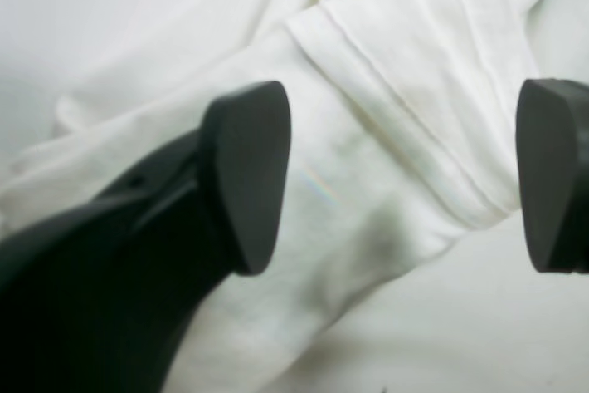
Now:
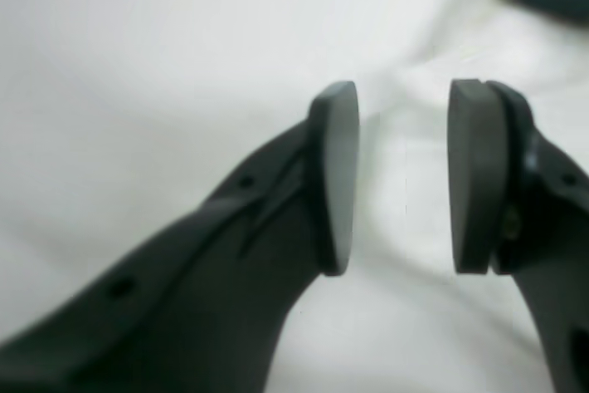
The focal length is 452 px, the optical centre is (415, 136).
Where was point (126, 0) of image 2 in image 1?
out of view
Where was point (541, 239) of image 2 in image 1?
on the gripper
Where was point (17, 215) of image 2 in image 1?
out of view
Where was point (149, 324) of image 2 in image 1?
on the gripper
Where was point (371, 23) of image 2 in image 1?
out of view
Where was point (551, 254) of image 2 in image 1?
on the gripper
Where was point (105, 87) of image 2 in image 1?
out of view
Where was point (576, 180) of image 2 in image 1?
on the gripper
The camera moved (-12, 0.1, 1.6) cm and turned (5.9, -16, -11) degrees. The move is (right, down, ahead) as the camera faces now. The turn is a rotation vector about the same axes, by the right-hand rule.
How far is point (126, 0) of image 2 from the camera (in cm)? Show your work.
Match in image 1: out of view, so can't triangulate
Depth ≈ 29.5 cm
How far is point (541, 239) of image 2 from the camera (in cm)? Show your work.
Match in image 1: it moves with the camera, so can't triangulate
Depth ≈ 8.5 cm
